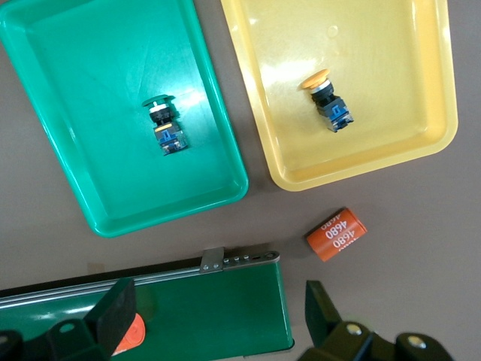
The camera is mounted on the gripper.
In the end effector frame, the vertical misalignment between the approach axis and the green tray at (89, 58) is 20.2 cm up.
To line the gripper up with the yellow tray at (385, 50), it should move 20.7 cm to the right and 21.0 cm up.
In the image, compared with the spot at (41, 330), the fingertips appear higher.
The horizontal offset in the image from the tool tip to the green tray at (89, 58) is 19.9 cm to the left.
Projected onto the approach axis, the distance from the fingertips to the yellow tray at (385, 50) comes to 25.2 cm.
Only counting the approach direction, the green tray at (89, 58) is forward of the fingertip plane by 26.2 cm.
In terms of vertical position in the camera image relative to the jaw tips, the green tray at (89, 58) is further up.
